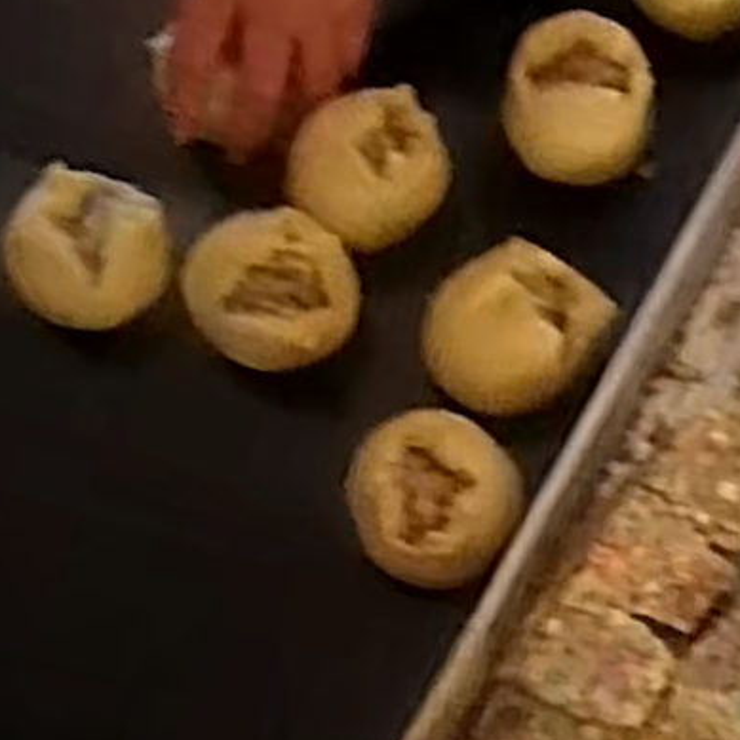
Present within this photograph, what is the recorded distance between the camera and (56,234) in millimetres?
686

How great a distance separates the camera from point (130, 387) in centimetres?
86.5

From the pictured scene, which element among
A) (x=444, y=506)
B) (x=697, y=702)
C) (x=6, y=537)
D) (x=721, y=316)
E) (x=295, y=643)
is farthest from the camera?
(x=295, y=643)

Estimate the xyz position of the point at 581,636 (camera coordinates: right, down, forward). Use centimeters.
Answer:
(8.5, 10.8, 55.4)

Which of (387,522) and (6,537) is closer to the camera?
(387,522)

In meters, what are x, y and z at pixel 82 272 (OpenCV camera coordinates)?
(-0.137, -0.045, 0.690)

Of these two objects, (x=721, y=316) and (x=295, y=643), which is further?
(x=295, y=643)

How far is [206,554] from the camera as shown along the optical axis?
0.894 m

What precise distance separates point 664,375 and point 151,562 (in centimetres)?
37.7

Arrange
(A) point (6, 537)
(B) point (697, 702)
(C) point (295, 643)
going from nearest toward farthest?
(B) point (697, 702)
(A) point (6, 537)
(C) point (295, 643)

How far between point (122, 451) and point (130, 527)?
4.8cm

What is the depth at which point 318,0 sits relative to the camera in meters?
0.696

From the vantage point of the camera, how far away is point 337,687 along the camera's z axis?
921mm

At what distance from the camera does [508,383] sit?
2.064 ft

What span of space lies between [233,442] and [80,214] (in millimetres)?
242

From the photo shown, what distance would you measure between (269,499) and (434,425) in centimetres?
32.1

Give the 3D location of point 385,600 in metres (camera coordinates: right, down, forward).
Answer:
(0.010, 0.154, 0.926)

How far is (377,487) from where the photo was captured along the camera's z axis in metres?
0.602

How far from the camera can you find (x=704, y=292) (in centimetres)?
66.7

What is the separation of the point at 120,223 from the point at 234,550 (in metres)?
0.284

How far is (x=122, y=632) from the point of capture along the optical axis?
0.869m

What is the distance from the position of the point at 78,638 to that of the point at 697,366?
1.384 feet
